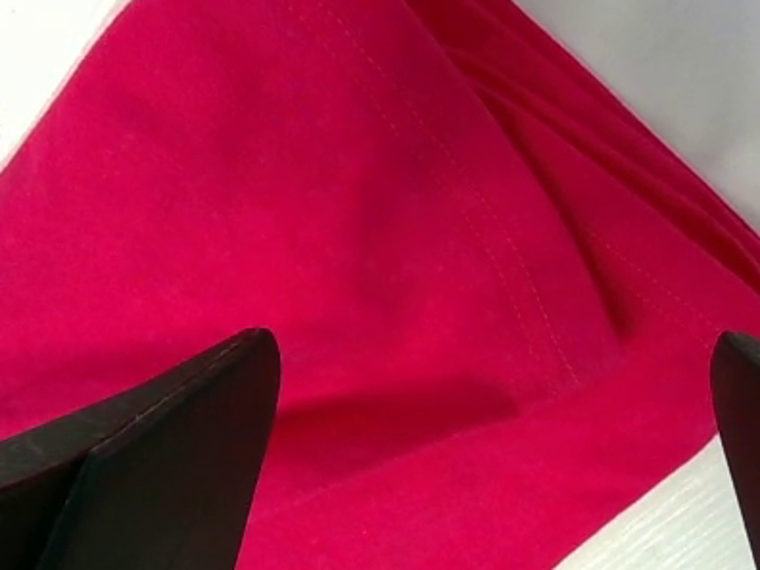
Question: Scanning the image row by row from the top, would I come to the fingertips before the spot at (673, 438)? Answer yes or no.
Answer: Yes

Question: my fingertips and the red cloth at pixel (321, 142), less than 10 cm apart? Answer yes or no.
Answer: Yes

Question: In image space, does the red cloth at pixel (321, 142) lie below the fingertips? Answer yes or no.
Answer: No

